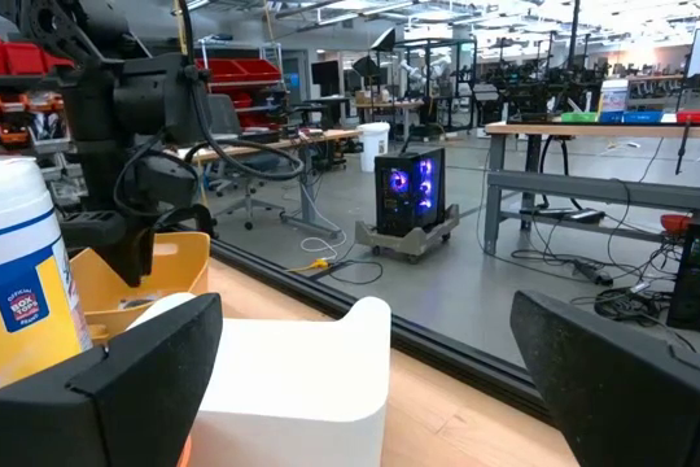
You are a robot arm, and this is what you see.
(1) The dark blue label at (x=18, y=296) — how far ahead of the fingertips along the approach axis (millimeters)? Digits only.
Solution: 51
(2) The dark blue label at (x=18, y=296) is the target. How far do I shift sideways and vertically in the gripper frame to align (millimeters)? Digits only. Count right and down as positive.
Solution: (-132, 25)
